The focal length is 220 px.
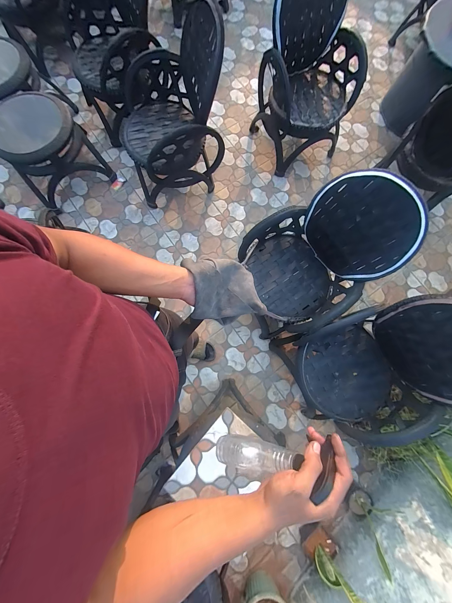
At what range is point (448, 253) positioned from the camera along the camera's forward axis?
1506 millimetres

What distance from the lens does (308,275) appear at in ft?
3.681

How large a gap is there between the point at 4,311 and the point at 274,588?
1628 mm

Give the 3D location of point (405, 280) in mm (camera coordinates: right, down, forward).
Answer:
(1186, -146, 1477)

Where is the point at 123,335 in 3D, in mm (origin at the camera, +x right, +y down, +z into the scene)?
(-121, 38, 259)

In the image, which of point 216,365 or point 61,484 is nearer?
point 61,484

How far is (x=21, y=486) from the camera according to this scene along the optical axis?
0.137m

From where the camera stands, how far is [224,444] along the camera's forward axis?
46.6 cm

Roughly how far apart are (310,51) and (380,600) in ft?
8.506

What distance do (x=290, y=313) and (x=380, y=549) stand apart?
1.080 m

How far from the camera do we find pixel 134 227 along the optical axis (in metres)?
1.448

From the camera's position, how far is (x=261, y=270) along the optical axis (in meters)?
1.115

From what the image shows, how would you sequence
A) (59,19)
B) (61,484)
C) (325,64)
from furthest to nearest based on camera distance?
(59,19), (325,64), (61,484)

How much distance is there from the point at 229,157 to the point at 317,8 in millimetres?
793

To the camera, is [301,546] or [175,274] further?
[301,546]

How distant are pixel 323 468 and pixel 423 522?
3.882 feet

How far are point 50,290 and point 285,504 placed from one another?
1.244ft

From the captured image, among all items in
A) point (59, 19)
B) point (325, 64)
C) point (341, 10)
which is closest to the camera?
point (341, 10)

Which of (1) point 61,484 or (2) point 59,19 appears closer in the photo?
(1) point 61,484

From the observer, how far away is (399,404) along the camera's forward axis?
102.1 centimetres

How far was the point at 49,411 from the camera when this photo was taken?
15.6cm

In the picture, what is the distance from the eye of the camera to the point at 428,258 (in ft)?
4.897

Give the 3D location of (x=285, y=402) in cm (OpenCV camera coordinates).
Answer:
(34.6, 58.1, 133.4)
